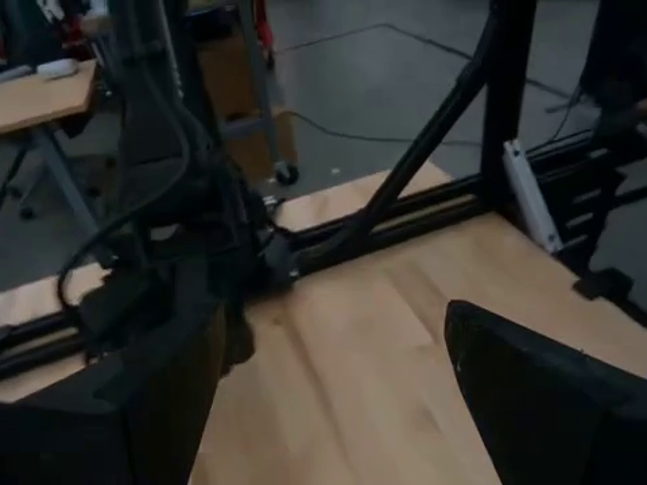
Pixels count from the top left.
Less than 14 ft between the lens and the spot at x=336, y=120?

yes

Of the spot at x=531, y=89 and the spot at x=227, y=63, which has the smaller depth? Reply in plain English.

Between the spot at x=531, y=89 and the spot at x=227, y=63, the one that comes first in depth is the spot at x=227, y=63.

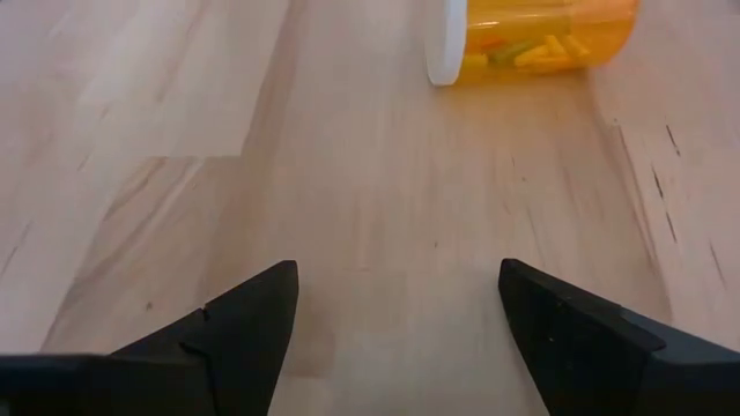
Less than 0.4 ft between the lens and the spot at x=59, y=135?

no

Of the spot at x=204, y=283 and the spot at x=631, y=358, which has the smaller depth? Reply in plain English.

Between the spot at x=204, y=283 and the spot at x=631, y=358, the one that comes first in depth is the spot at x=631, y=358.

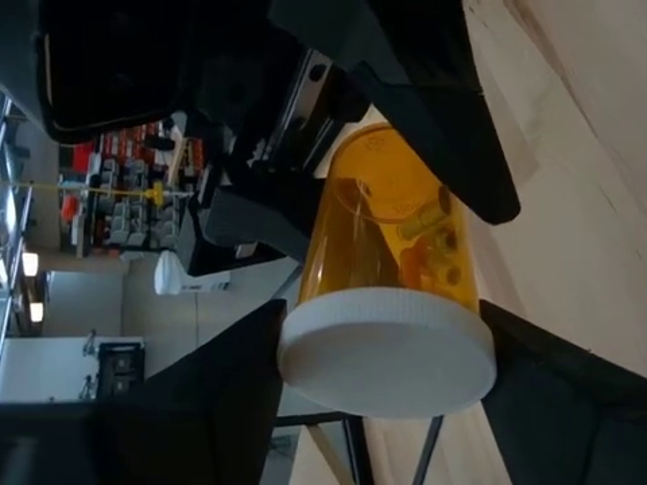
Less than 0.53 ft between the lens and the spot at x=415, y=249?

yes

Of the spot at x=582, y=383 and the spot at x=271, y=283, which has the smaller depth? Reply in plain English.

Between the spot at x=582, y=383 and the spot at x=271, y=283, the one that comes first in depth is the spot at x=582, y=383.

